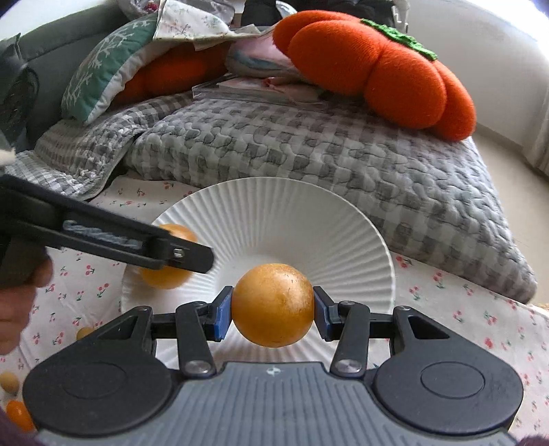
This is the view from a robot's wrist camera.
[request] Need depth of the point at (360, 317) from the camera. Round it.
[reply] 0.08 m
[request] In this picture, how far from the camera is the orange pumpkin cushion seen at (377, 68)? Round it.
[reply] 0.24 m
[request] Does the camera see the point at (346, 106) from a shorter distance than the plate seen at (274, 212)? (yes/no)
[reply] no
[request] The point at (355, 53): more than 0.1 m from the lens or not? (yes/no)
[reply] yes
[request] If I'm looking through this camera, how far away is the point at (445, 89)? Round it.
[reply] 0.24 m
